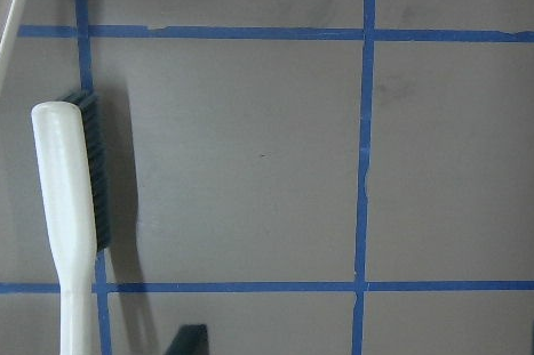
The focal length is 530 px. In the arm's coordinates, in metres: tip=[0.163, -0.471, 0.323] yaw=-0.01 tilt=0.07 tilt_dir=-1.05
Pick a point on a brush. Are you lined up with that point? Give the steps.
Brush: pixel (70, 150)
Going straight down, the gripper lands at: (330, 152)
Offset right in the image ≈ -0.206 m
Offset up in the image ≈ 0.016 m
Image right, in the arm's axes = (cos(yaw), sin(yaw)) = (cos(-0.01), sin(-0.01)) = (1.000, -0.010)
Image up, in the arm's axes = (-sin(yaw), cos(yaw)) = (0.010, 1.000)
Move = offset right × image right + offset up × image up = -0.206 × (1.000, -0.010) + 0.016 × (0.010, 1.000) = (-0.206, 0.018) m
New position = tip + move = (0.163, -0.471) + (-0.206, 0.018) = (-0.043, -0.453) m
Length of the move = √((-0.206)² + 0.018²) = 0.207 m
Lined up (within 0.02 m)? 0.207 ≥ 0.02, so no
